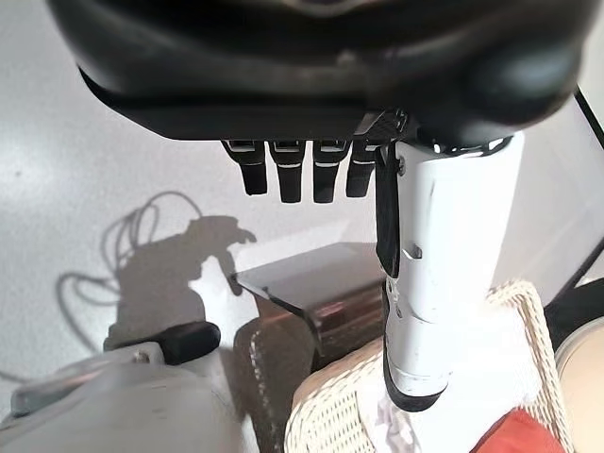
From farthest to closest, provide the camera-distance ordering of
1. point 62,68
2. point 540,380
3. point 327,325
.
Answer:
point 62,68 → point 540,380 → point 327,325

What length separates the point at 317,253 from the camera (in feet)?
2.227

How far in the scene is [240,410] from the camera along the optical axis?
563 millimetres

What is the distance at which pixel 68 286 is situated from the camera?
49.5 cm

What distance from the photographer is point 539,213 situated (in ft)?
3.431

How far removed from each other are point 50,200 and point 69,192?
2.9cm

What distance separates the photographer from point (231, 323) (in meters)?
0.583

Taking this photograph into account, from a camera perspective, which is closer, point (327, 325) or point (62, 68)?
point (327, 325)

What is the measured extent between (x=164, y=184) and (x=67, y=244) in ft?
0.596

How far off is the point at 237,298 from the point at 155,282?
5.84 inches

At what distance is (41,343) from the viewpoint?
0.469 metres

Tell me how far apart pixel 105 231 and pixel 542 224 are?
125.2 centimetres

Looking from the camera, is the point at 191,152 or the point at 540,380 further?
the point at 191,152

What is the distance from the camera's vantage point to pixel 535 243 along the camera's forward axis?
101.1 cm

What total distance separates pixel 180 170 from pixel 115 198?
4.82 inches

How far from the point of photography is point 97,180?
0.540 m

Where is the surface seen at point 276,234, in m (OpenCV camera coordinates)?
(-0.072, 0.029, 0.649)

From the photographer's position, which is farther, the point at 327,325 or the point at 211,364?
the point at 211,364

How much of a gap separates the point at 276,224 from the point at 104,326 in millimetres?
349

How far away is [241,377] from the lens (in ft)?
1.879

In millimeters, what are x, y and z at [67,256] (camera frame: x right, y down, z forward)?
(-396, 58, 502)

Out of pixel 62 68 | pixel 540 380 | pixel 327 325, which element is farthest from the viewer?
pixel 62 68

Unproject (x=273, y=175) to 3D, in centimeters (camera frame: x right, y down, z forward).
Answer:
(-8.0, -10.1, 67.2)
